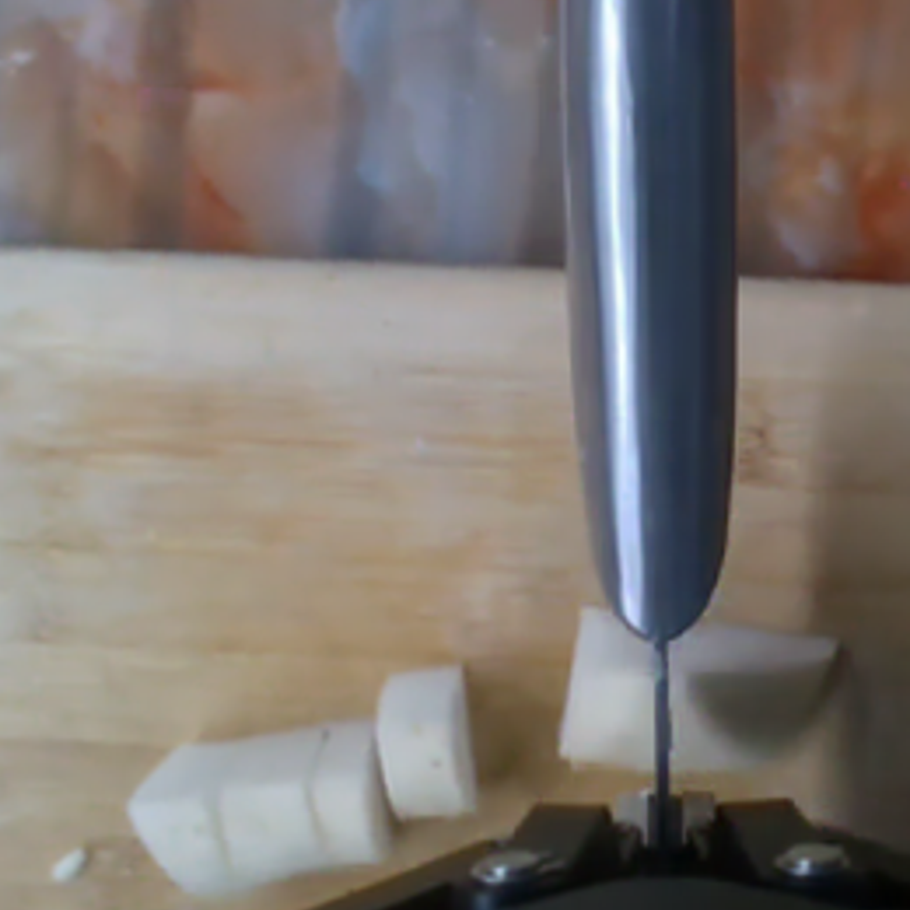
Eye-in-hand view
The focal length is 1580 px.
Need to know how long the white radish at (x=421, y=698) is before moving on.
2.7 cm

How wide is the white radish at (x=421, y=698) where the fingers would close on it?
1.6 cm

